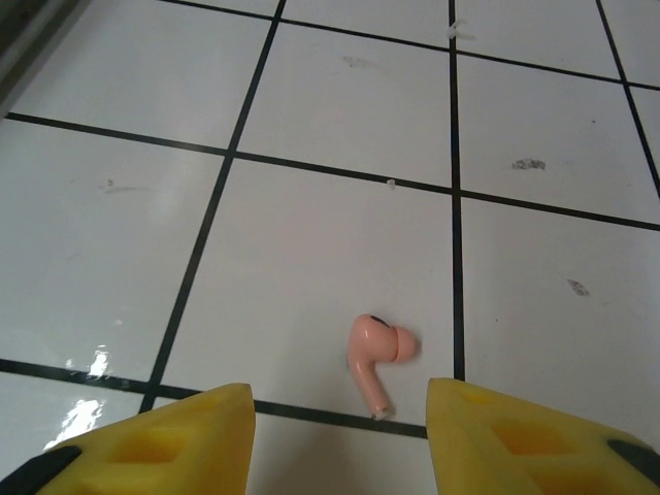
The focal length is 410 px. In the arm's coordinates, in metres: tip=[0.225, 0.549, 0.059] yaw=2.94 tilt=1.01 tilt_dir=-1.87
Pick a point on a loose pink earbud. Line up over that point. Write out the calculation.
Loose pink earbud: at (376, 356)
Spot straight below the gripper: (319, 427)
Error right in the image ≈ 0.019 m
Error up in the image ≈ 0.022 m
Image right, in the arm's axes = (cos(yaw), sin(yaw)) = (cos(2.94), sin(2.94)) = (-0.980, 0.200)
Image up, in the arm's axes = (-sin(yaw), cos(yaw)) = (-0.200, -0.980)
Move = error right × image right + error up × image up = 0.019 × (-0.980, 0.200) + 0.022 × (-0.200, -0.980) = (-0.023, -0.018) m
Target = tip + move = (0.225, 0.549) + (-0.023, -0.018) = (0.202, 0.531) m
Distance to move = √((-0.023)² + (-0.018)²) = 0.029 m
Lined up before moving (within 0.02 m)? 0.029 ≥ 0.02, so no
